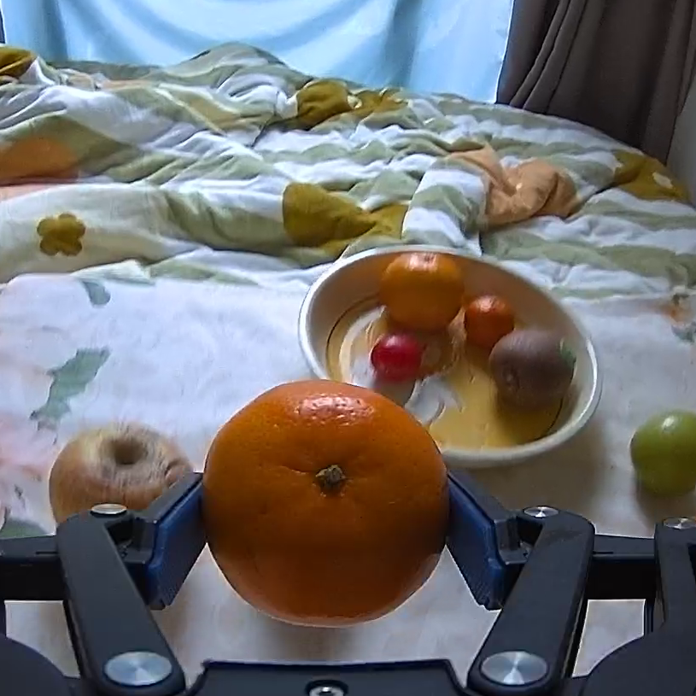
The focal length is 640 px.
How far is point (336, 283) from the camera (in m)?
0.430
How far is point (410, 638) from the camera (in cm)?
27.6
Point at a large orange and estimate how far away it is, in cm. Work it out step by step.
Location: (324, 485)
Edges: (202, 502), (447, 502)
Span in pixels = 447 - 202 = 245 px
Physical span ≈ 4.9 cm
Distance = focal length * physical span / span in pixels = 640 * 4.9 / 245 = 12.8 cm
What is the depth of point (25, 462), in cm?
32.7
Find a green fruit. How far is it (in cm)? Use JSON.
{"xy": [669, 451], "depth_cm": 33.0}
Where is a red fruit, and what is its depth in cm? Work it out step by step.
Location: (394, 354)
Edges: (371, 357), (423, 357)
Span in pixels = 423 - 371 = 52 px
Physical span ≈ 3.2 cm
Distance = focal length * physical span / span in pixels = 640 * 3.2 / 52 = 39.4 cm
